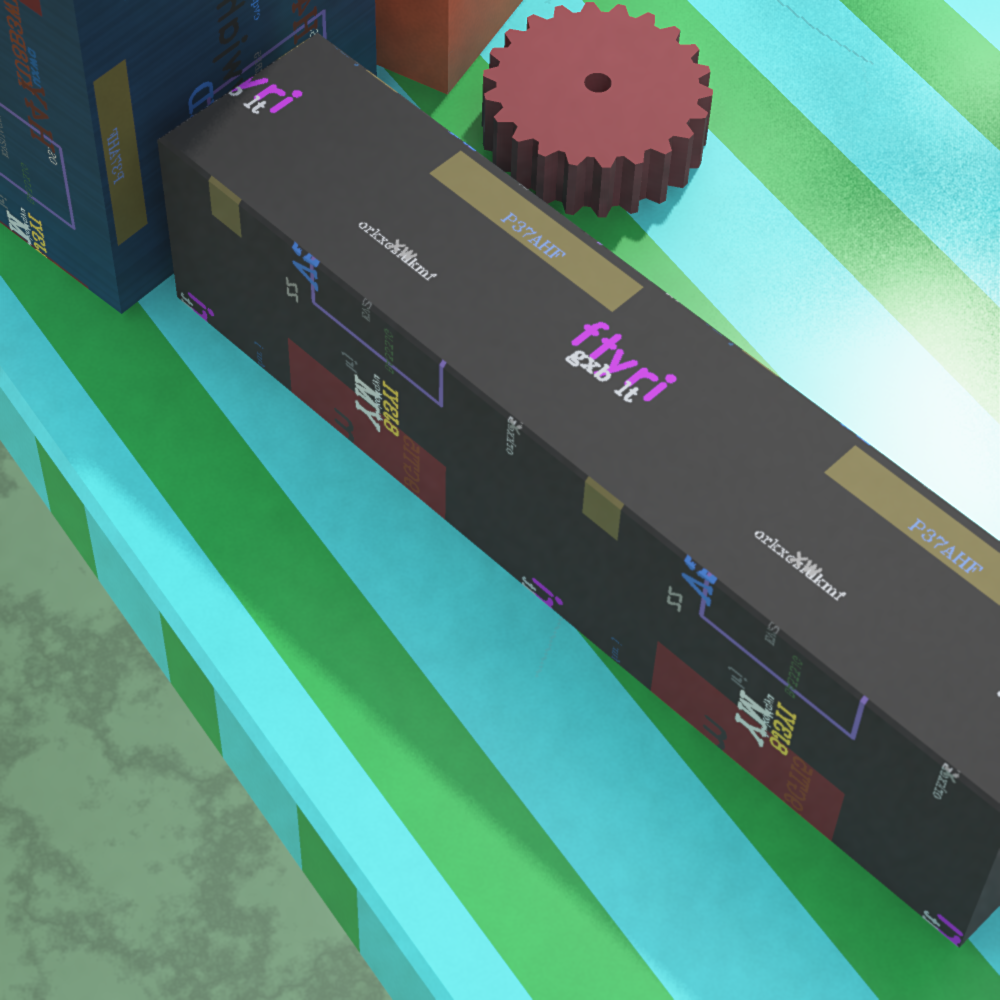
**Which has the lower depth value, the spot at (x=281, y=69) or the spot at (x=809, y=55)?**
The spot at (x=281, y=69)

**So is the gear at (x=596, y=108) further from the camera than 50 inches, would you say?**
No

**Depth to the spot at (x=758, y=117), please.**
21.0 inches

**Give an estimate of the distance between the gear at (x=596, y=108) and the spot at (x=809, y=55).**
2.3 inches

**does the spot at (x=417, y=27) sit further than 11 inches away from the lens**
Yes

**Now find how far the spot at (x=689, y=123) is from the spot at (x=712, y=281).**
1.3 inches

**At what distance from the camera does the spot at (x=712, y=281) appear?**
20.0 inches

